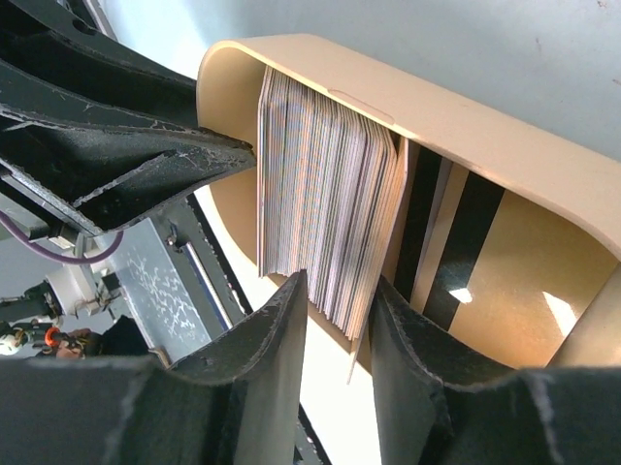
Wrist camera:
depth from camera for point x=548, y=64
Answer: 11.0 cm
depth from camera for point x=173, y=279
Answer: 48.8 cm
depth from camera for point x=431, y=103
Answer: 11.9 cm
